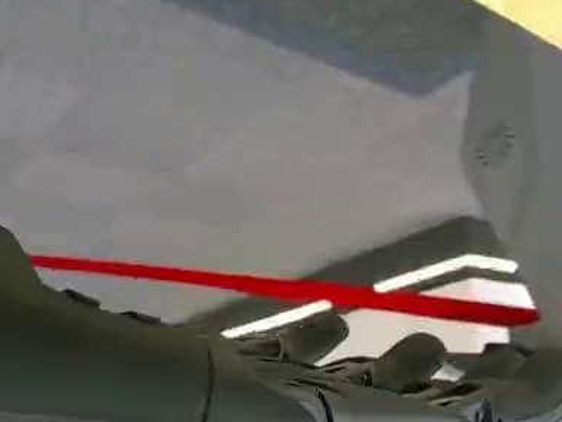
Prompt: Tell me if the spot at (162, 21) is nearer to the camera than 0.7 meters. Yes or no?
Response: no

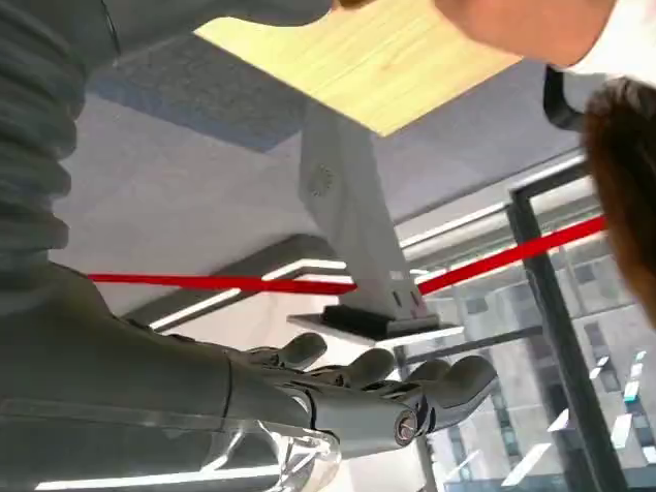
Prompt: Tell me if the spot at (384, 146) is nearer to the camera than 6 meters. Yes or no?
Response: yes

